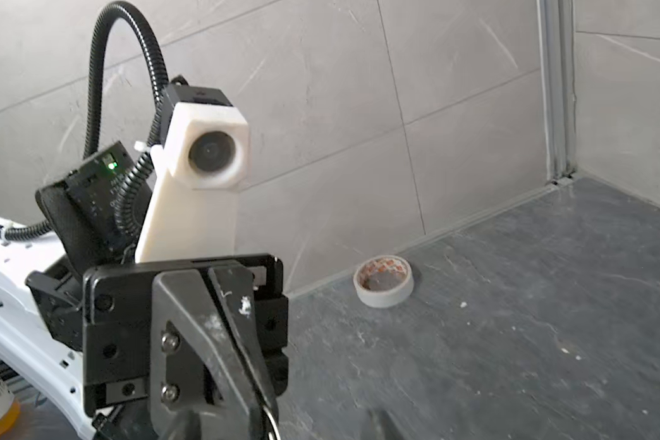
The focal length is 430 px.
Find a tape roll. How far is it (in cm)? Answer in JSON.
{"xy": [385, 273], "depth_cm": 69.4}
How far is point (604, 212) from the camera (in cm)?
65.5
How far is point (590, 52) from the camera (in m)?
0.692
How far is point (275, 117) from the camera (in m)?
0.708
